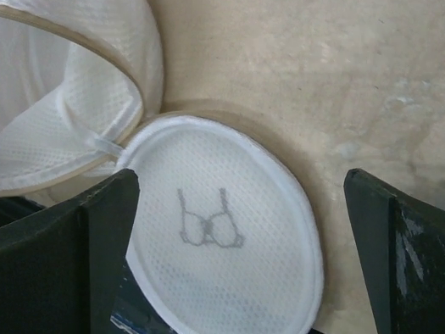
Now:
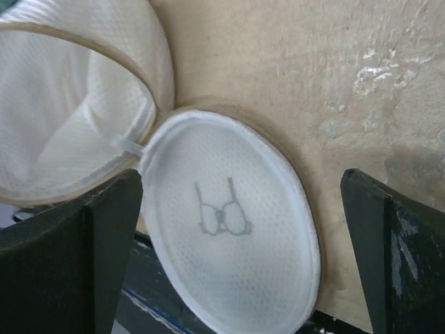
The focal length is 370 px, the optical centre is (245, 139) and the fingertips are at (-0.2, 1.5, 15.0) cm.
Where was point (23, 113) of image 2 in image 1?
out of view
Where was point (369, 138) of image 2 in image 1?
[389, 166]
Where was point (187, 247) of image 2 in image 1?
[164, 255]
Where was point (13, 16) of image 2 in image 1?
out of view
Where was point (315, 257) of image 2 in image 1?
[319, 277]
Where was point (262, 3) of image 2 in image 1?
[281, 11]
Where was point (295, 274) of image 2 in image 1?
[292, 291]
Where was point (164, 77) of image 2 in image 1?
[154, 74]
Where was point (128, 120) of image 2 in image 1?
[108, 118]
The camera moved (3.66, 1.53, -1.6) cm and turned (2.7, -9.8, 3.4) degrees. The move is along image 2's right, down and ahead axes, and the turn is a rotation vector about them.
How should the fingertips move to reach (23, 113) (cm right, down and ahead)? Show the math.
In image 1: out of view, so can't triangulate
Depth ≈ 31.5 cm
Right of the camera ≈ -19.1 cm
Down from the camera ≈ -2.2 cm
From the fingertips = (right, down, depth) − fingertips = (-19.1, -2.2, 31.5) − (-0.2, 1.5, 15.0) = (-18.9, -3.7, 16.5) cm
Between the fingers? no
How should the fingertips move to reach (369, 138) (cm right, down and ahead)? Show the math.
In image 1: (389, 166)
Lens distortion: small
Corrected for the turn = (389, 166) rotated by (-2.7, 9.8, -3.4) degrees = (471, 175)
Shift in x = 471 − 369 = 102 px
Pixels from centre = 471 − 245 = 226 px
Depth = (focal length × move right − pixels from centre × move ahead) ÷ shift = (370 × 3.66 − 226 × (-1.6)) ÷ 102 = (1354.2 − (-361.6)) ÷ 102 = 1715.8 ÷ 102 = 16.8 cm
Right of the camera = (x − centre x) × depth ÷ focal length = (369 − 245) × 16.8 ÷ 370 = 5.6 cm
Down from the camera = (y − centre y) × depth ÷ focal length = (138 − 139) × 16.8 ÷ 370 = 0.0 cm
From the fingertips = (right, down, depth) − fingertips = (5.6, 0.0, 16.8) − (-0.2, 1.5, 15.0) = (5.8, -1.5, 1.8) cm
Between the fingers? no
